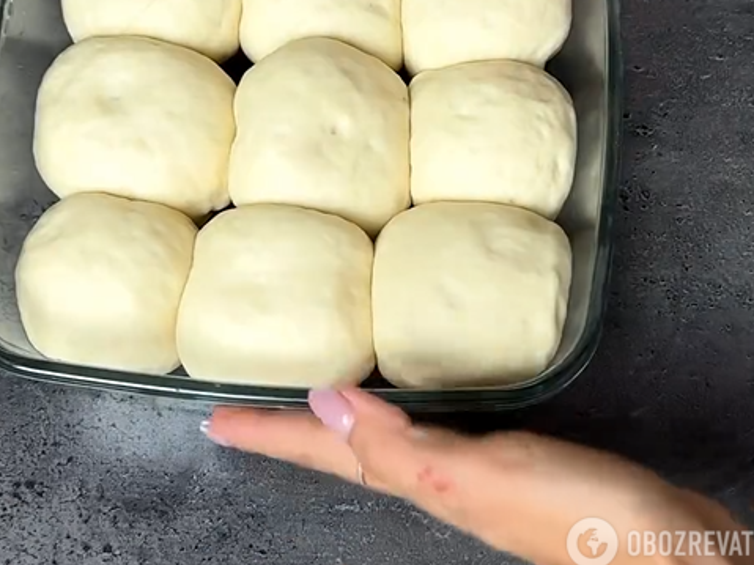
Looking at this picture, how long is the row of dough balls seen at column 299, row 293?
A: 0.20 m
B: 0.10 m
A

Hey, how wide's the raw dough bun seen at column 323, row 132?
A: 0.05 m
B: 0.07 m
B

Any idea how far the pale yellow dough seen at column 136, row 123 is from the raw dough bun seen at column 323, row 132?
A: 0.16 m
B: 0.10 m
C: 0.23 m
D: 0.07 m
D

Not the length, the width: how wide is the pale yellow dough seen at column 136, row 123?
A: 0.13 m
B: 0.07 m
B

